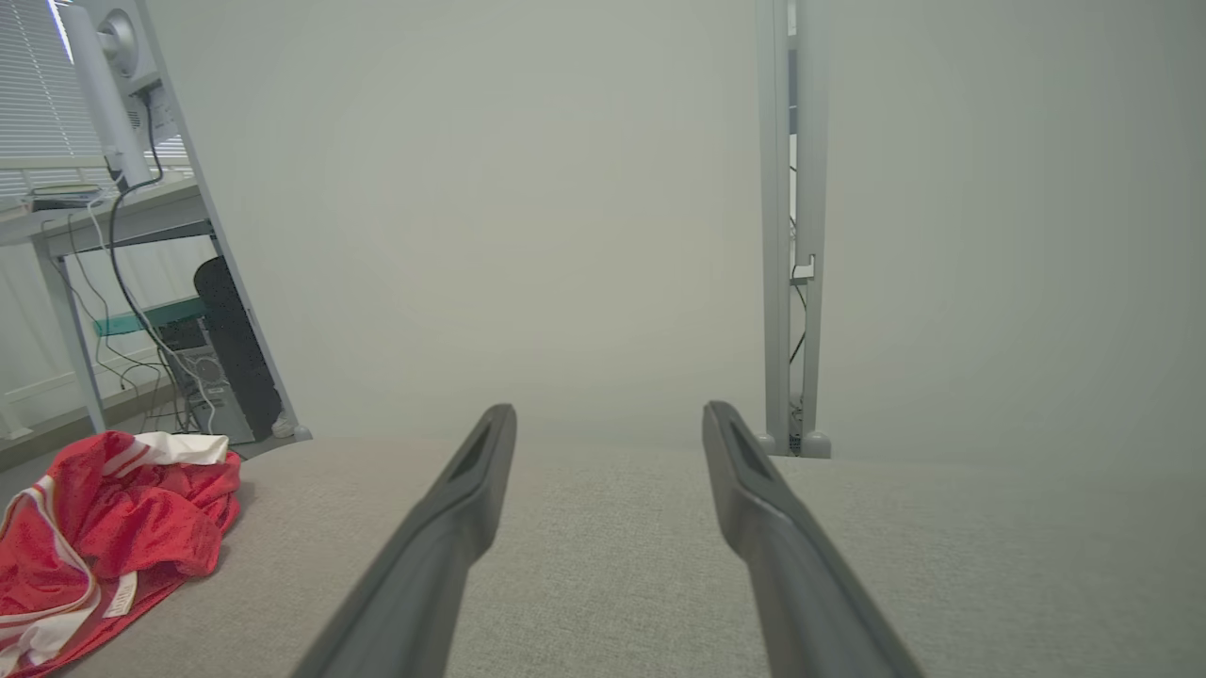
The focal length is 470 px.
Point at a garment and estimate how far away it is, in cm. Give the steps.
Location: (115, 528)
Endpoints: (119, 432), (119, 631)
Span in the image = 631 - 432 = 199 px
Actual span ≈ 13.9 cm
Distance = focal length × actual span / span in the image = 470 × 13.9 / 199 = 32.8 cm
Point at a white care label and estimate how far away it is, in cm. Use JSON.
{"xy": [127, 582], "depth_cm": 31.7}
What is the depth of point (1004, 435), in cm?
57.2
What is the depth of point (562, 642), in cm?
24.5
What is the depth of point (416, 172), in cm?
70.3
